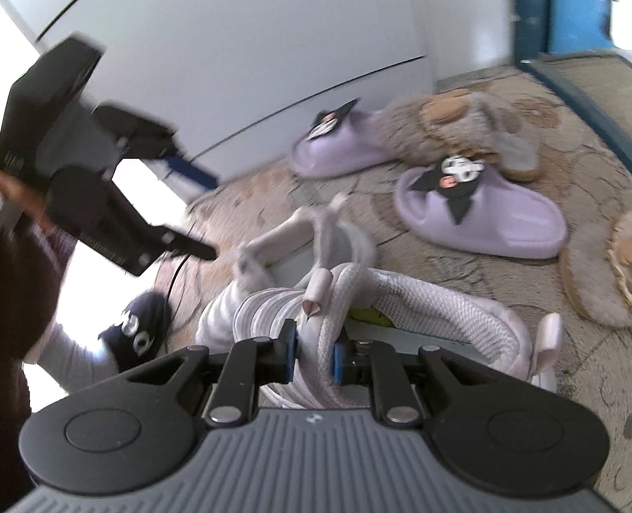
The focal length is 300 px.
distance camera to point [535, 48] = 39 cm
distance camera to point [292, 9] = 30 cm
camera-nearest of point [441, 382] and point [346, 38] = point [441, 382]
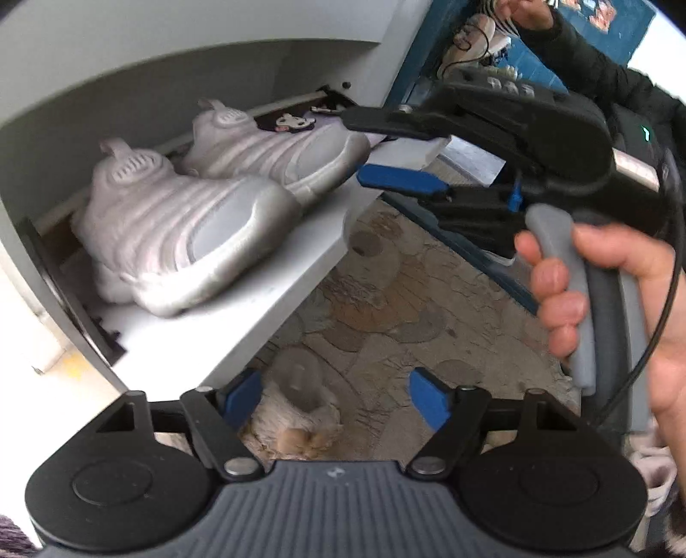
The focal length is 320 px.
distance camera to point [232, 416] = 10 cm
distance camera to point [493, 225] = 21 cm
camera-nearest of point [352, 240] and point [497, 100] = point [497, 100]
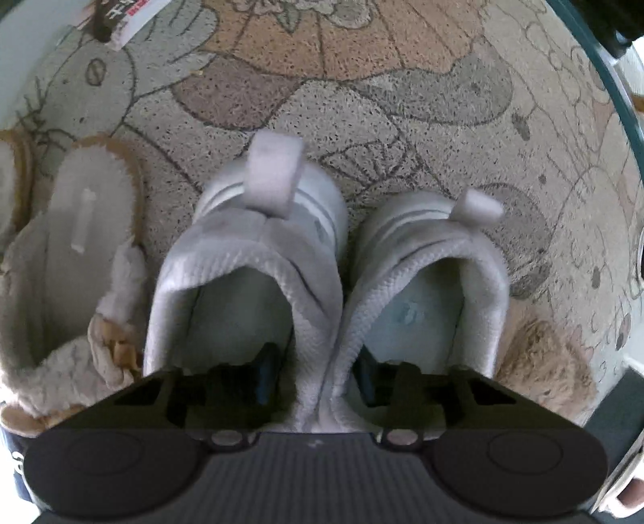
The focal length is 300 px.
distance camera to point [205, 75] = 16 cm
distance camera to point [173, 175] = 17 cm
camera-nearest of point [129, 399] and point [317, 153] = point [129, 399]
